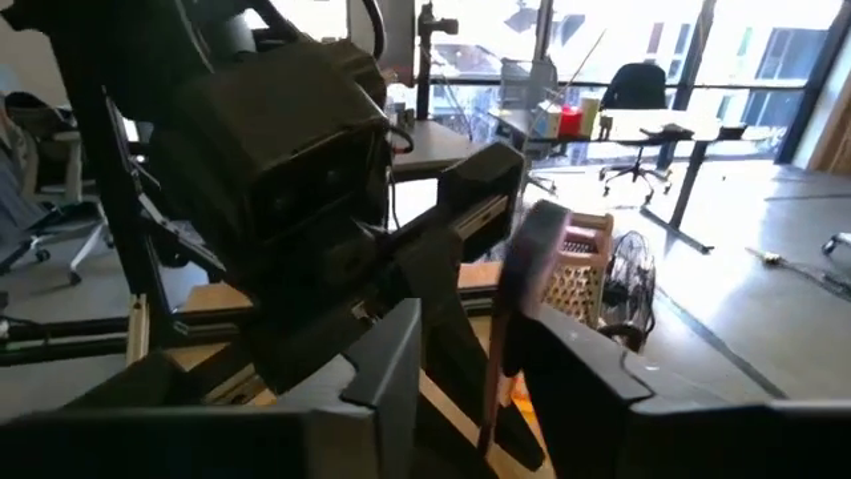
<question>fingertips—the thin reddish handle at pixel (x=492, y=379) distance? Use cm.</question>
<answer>Estimated at 1.9 cm.</answer>
